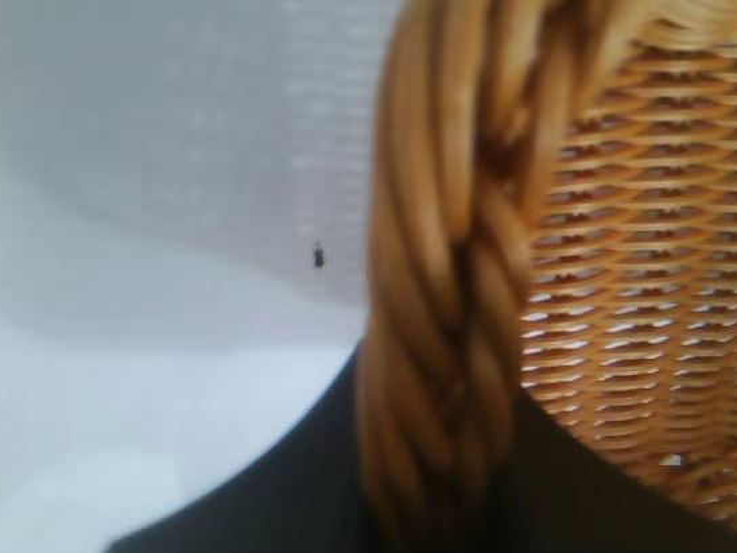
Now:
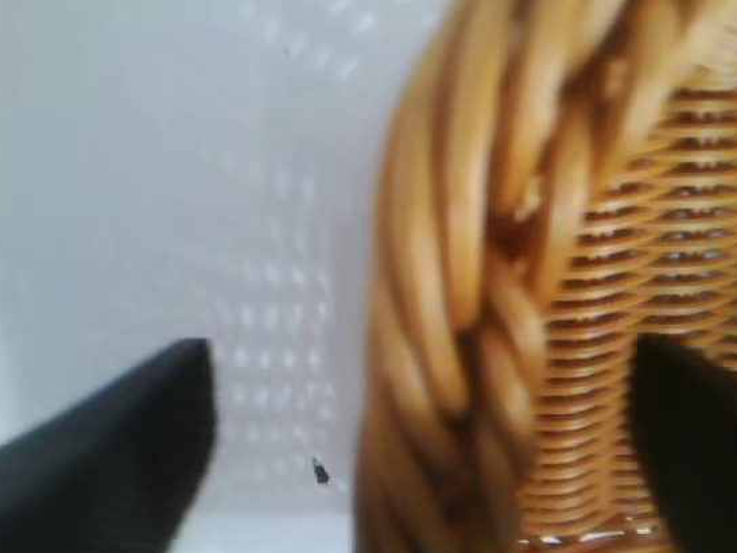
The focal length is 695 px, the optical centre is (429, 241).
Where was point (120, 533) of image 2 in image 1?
on the gripper
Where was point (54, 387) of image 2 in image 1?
[146, 116]
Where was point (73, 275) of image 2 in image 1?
[185, 28]
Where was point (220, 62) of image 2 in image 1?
out of view
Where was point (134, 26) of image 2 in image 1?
out of view
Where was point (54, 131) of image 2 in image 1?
out of view
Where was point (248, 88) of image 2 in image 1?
out of view
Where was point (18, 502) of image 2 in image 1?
on the gripper
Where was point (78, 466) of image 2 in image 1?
on the gripper
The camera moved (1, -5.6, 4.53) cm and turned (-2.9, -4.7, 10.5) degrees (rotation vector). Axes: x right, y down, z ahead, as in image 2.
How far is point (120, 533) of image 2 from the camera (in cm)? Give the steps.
Match in image 1: it moves with the camera, so can't triangulate
Depth by eye ≈ 8.9 cm
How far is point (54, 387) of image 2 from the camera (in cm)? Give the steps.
Match in image 1: (146, 116)
Lens distortion: small
With the camera's turn undone = (146, 116) rotated by (2.9, 4.7, -10.5) degrees = (188, 132)
Parallax in y = 132 - 387 = -255 px
Pixels from centre = 132 - 241 = -109 px
Depth = (focal length · move down - pixels from centre · move ahead) / parallax = (695 · (-5.6) - (-109) · 4.53) / (-255) = (-3892 - (-493.77)) / (-255) = -3398.23 / (-255) = 13.3 cm
